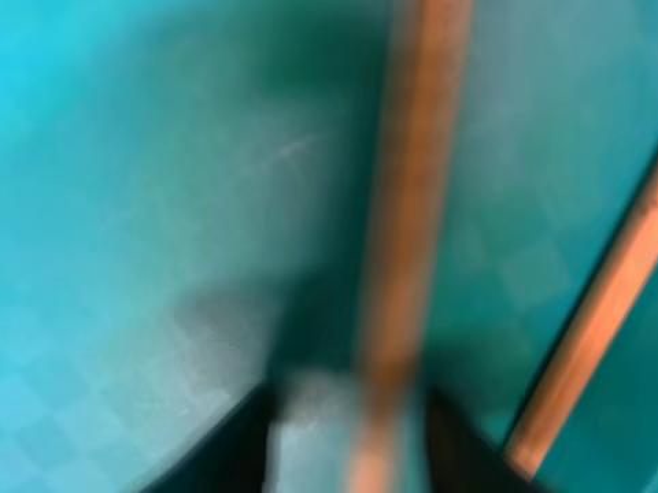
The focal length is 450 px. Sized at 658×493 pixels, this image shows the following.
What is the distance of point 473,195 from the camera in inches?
3.21

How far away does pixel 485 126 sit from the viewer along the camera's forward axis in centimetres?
7.8

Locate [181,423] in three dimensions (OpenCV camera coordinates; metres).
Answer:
(-0.032, 0.039, 0.098)

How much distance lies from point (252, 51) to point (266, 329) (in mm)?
52

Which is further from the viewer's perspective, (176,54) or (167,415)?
(167,415)

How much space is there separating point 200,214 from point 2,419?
0.220 feet

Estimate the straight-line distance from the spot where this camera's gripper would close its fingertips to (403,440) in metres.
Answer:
0.016

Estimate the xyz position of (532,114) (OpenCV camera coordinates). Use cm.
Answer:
(3.6, -2.3, 7.7)

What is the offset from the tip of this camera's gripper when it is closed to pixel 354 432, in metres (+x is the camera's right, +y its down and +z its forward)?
(0.002, 0.006, 0.002)

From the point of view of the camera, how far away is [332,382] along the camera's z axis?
0.307 feet

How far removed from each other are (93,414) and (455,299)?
0.082 metres

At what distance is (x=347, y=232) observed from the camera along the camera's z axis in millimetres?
84

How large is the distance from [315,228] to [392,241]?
1.5 centimetres

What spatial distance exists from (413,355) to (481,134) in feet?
0.149

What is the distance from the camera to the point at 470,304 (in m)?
0.088

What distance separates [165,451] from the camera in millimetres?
100

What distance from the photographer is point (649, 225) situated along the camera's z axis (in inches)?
3.09

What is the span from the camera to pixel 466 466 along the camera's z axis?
0.060 metres

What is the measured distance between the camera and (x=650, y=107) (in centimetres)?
7.5

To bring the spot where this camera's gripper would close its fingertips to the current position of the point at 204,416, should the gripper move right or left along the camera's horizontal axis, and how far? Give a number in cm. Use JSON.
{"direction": "left", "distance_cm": 3.0}

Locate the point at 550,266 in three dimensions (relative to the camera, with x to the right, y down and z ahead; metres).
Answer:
(0.043, 0.004, 0.085)

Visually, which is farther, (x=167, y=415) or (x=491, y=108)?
(x=167, y=415)

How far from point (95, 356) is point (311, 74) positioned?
0.072 meters
